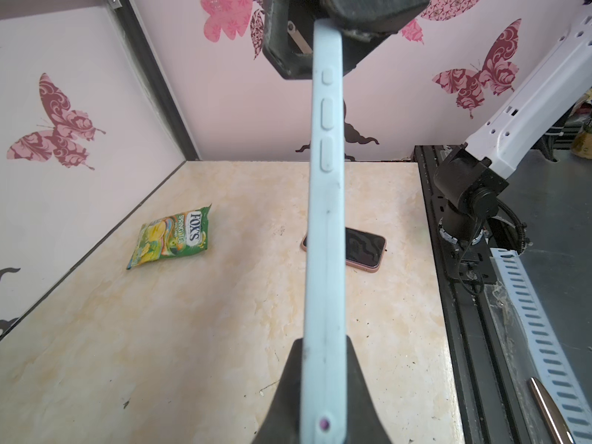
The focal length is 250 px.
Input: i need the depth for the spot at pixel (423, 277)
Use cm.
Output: The range from the camera to the spot at pixel (423, 277) is 39.0 cm.
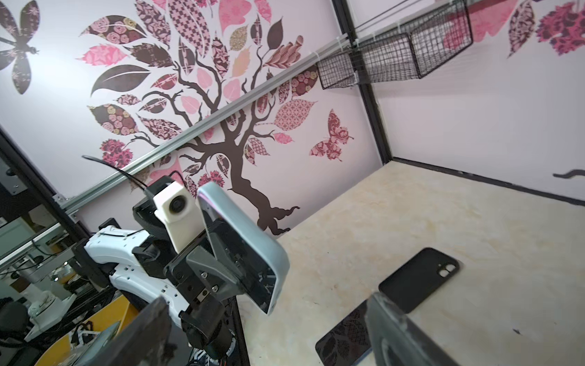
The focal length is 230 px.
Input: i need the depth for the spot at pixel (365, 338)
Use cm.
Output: The range from the camera to the spot at pixel (365, 338) is 45.4 cm.
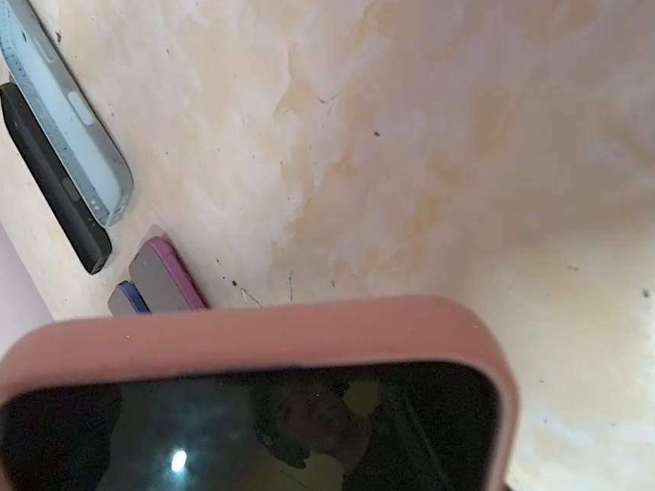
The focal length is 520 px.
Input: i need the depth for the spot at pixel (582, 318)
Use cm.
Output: The range from the camera to the spot at pixel (582, 318) is 13.5 cm.
